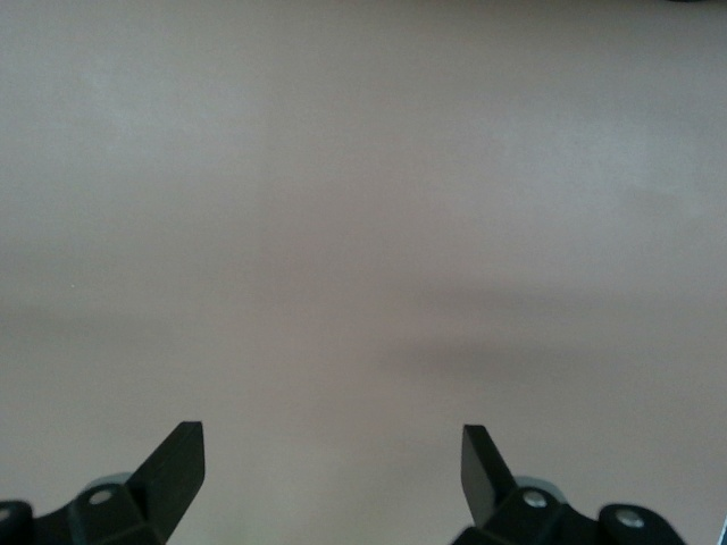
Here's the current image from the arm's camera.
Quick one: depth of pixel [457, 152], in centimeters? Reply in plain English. The camera is separated from pixel [457, 152] by 54.3 centimeters.
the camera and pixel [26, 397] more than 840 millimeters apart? No.
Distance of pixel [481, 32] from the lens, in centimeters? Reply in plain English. The distance from the camera to pixel [481, 32] is 51.6 centimeters.
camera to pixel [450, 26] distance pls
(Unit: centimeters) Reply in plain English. In this image, the depth of pixel [450, 26] is roughly 51.2 centimeters.
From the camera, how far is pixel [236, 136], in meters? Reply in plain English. Pixel [236, 136] is at a depth of 0.521 meters.
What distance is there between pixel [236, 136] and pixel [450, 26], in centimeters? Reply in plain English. The segment joining pixel [236, 136] and pixel [450, 26] has a length of 28.3 centimeters.
